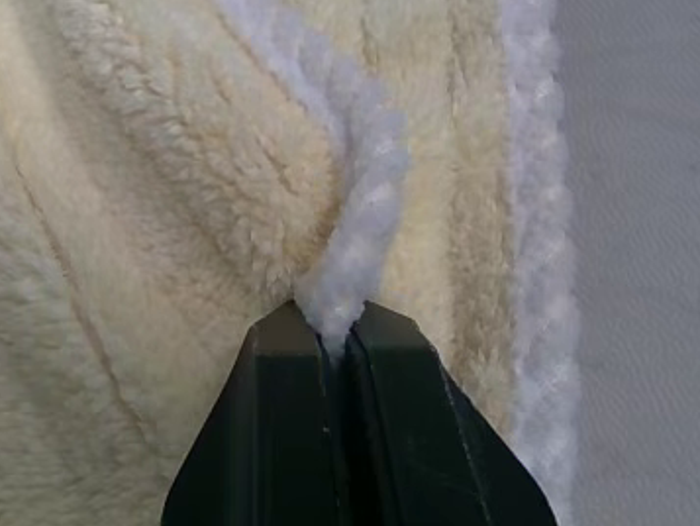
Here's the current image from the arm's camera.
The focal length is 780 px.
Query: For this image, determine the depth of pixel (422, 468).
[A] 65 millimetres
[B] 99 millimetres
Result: [A] 65 millimetres
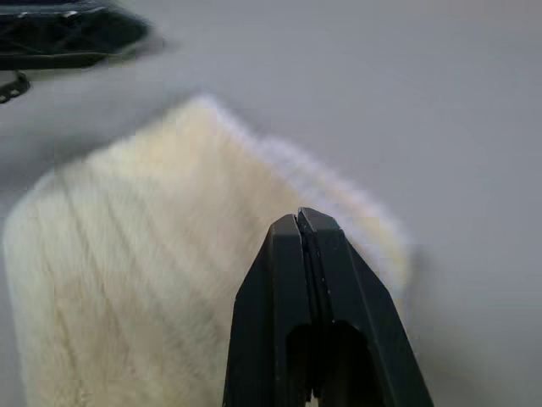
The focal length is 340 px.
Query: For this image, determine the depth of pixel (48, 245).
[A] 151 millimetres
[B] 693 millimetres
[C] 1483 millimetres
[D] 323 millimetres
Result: [A] 151 millimetres
